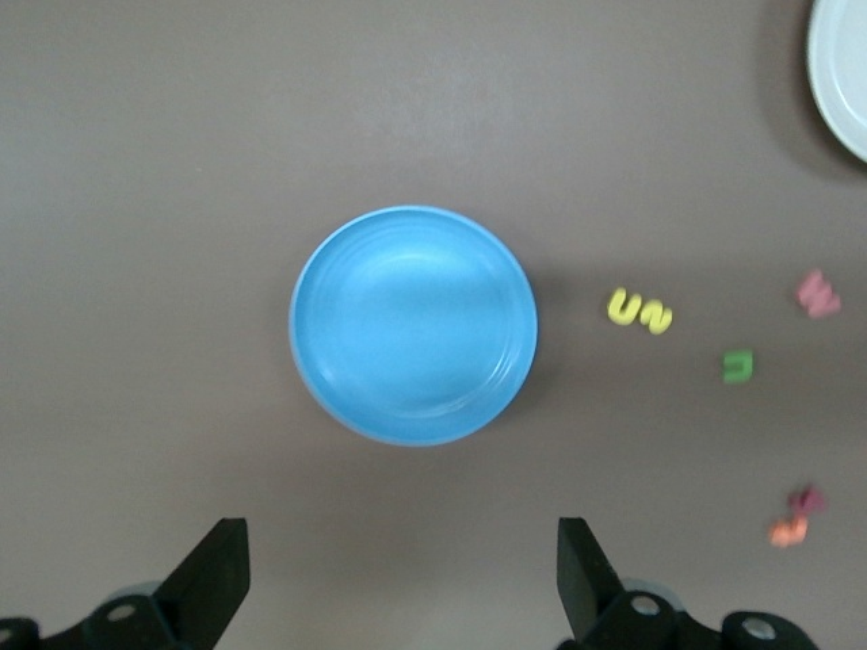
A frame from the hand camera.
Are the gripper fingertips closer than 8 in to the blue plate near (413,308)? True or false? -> false
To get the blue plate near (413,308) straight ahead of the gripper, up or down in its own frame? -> up
